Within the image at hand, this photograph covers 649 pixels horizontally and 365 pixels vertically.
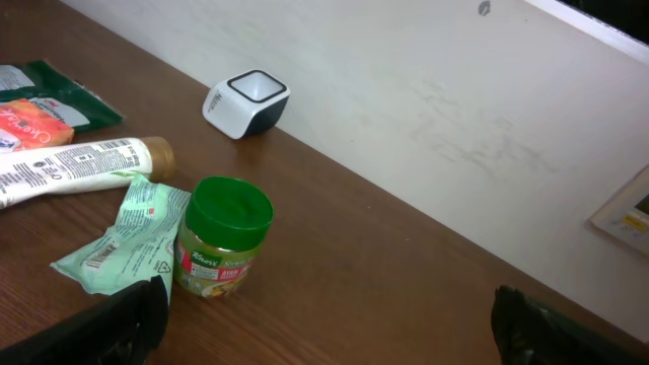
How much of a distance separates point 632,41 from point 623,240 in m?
0.33

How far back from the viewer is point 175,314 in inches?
10.00

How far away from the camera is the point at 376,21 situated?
0.54m

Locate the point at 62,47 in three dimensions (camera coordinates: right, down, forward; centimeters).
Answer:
(-42.0, -21.8, 52.8)

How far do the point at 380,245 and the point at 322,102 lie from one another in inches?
11.40

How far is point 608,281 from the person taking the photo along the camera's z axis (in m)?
0.59

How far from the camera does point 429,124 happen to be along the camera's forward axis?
575 mm

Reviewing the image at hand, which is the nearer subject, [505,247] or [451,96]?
[451,96]

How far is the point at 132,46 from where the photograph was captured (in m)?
0.66

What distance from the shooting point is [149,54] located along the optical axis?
665mm

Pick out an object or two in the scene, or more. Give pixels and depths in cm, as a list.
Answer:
- jar [224,238]: 23.9 cm
- scanner [245,101]: 51.3 cm

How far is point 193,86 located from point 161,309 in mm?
611

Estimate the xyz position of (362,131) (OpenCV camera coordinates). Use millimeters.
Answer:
(76, -93, 612)

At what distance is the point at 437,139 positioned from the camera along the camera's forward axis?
58.0 cm

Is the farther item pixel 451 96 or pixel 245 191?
pixel 451 96

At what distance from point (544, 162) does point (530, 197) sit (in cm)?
6.5

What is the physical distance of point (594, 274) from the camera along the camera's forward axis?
592 mm

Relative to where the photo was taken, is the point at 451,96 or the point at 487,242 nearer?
the point at 451,96
